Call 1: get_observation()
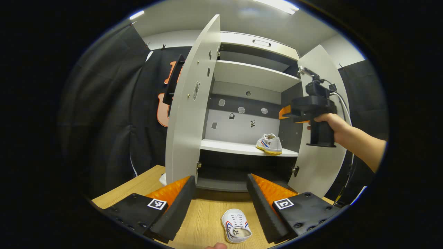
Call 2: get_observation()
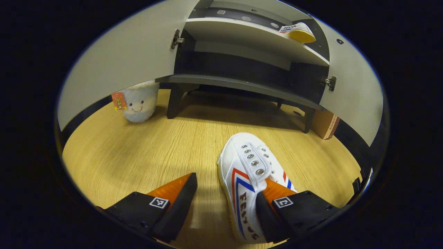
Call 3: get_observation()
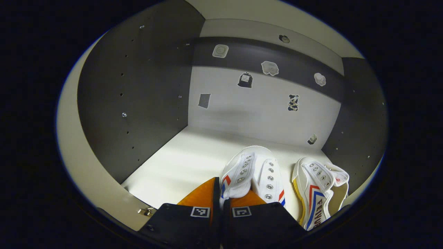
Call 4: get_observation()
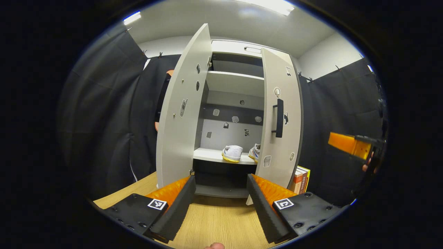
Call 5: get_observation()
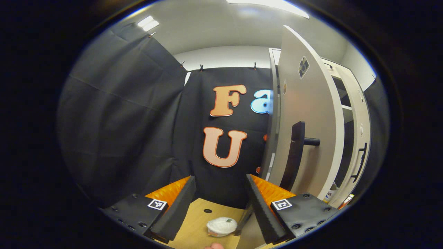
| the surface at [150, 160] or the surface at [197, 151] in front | surface at [150, 160] |
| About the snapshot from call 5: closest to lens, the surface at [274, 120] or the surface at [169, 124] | surface at [274, 120] |
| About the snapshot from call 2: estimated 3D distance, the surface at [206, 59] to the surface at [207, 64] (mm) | 30 |
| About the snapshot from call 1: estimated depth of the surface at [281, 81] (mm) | 526 |
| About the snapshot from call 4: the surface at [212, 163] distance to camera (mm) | 697 |
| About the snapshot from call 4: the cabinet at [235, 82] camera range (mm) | 589 |
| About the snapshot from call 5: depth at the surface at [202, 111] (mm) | 909 |
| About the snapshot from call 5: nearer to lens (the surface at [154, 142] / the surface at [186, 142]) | surface at [154, 142] |
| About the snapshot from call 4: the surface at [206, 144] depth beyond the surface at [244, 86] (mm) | 109 |
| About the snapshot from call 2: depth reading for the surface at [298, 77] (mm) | 367 |
